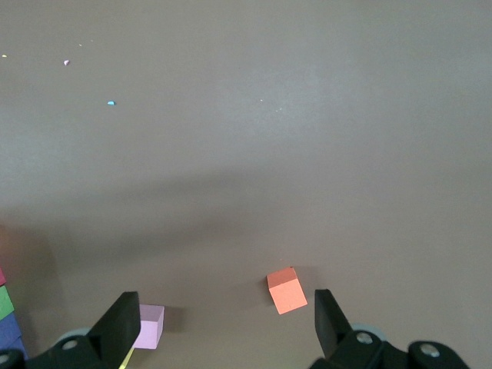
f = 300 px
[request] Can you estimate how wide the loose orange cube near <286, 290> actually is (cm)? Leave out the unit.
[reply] 6.2
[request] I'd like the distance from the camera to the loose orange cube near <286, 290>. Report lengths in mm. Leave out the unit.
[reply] 579
